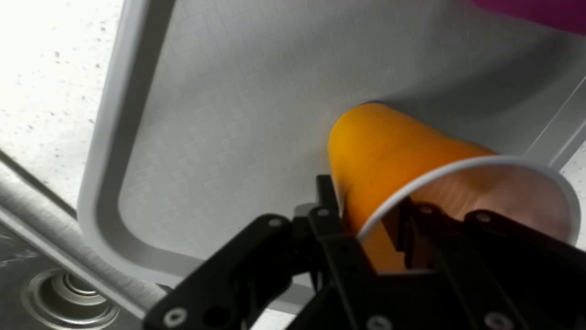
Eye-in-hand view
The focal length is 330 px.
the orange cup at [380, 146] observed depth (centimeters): 15.0
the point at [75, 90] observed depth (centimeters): 20.2
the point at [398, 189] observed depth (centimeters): 11.9
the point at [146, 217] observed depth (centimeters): 24.2
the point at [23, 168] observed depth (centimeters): 22.0
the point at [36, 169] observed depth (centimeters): 22.1
